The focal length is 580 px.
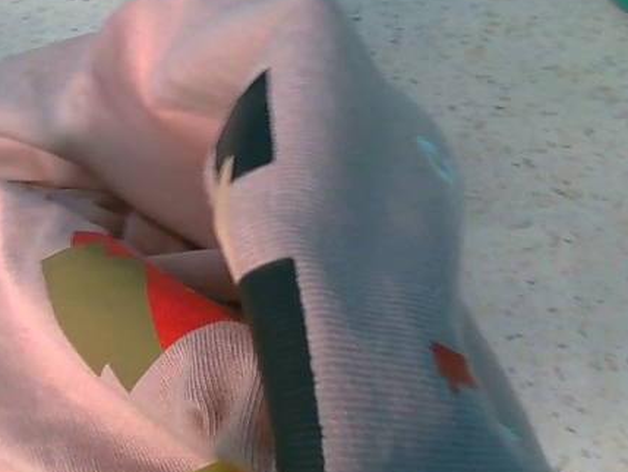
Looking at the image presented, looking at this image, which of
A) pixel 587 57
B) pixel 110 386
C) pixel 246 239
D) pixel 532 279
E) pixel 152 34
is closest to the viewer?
pixel 246 239

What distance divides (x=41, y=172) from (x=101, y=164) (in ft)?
0.077

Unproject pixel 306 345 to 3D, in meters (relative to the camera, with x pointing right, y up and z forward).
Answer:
(-0.001, -0.012, 0.062)

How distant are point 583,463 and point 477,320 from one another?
6.4 centimetres

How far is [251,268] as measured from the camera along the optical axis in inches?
2.71

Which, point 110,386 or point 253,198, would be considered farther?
point 110,386

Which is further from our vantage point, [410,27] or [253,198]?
[410,27]

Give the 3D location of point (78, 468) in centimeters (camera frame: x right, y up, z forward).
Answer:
(-4.5, -4.4, 10.4)

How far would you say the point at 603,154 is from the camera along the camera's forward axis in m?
0.243

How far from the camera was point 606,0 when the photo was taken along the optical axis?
262 millimetres

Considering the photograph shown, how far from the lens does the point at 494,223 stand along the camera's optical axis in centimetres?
24.1

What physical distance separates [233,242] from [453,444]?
0.035m

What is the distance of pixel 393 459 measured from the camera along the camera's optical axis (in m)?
0.057

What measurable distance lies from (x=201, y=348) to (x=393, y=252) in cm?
3.8

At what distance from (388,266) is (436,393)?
0.057ft

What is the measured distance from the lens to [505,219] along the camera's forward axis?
0.241 m

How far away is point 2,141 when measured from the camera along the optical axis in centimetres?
20.7

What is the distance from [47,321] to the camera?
0.361 ft

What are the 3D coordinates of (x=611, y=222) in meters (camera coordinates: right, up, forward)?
(0.118, 0.005, 0.235)

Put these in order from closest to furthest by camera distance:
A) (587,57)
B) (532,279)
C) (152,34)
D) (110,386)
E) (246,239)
(246,239)
(110,386)
(152,34)
(532,279)
(587,57)

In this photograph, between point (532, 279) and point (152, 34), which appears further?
point (532, 279)

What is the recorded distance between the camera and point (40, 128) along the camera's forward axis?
0.204 metres

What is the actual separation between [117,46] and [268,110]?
14.9 cm
